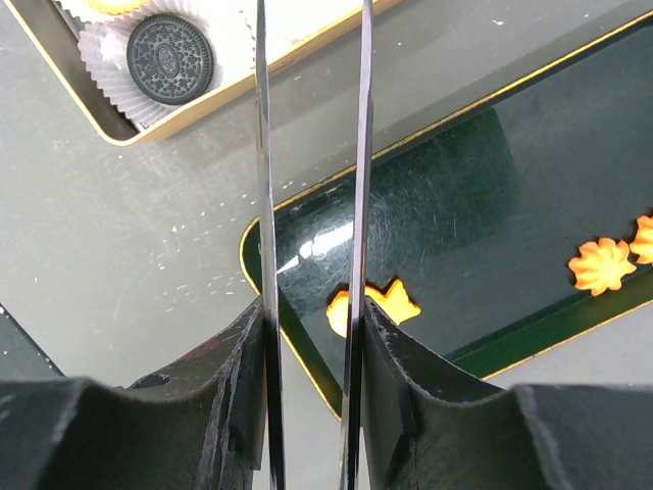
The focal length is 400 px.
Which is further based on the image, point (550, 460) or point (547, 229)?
point (547, 229)

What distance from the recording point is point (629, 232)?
0.922 ft

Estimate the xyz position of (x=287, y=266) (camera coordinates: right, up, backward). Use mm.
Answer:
(-27, -13, -275)

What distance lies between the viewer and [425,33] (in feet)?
0.78

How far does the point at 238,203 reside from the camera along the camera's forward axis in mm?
263

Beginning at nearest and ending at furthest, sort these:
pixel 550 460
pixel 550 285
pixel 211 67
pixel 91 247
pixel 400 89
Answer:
1. pixel 550 460
2. pixel 211 67
3. pixel 400 89
4. pixel 91 247
5. pixel 550 285

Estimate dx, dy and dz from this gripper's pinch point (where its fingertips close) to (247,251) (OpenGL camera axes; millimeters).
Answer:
(-46, 18, -105)

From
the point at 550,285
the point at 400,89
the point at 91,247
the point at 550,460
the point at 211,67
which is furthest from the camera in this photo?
the point at 550,285

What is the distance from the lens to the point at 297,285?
27.9cm

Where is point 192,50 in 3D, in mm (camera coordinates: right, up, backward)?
(-74, 109, -219)

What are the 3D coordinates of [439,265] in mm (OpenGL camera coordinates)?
(79, -12, -280)

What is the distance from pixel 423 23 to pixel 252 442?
0.784 feet

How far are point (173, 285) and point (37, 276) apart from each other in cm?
9.2

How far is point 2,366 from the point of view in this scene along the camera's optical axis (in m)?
0.29

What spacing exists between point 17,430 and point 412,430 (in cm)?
5.1

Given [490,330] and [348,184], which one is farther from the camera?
[490,330]

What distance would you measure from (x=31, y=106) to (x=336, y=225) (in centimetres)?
19.9

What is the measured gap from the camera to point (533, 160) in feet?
0.85

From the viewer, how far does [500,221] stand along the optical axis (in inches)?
10.72

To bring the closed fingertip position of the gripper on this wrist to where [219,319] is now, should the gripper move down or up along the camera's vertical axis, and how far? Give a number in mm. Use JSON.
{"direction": "down", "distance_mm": 31}

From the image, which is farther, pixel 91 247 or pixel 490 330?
pixel 490 330

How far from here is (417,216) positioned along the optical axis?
269mm

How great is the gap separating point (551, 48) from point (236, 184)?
0.700 feet

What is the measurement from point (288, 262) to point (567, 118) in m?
0.20

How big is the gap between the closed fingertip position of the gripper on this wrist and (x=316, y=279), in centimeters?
13.0

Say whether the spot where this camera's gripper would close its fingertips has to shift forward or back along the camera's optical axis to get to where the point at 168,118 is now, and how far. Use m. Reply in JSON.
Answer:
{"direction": "forward", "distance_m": 0.048}

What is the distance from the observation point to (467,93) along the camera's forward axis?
0.25 meters
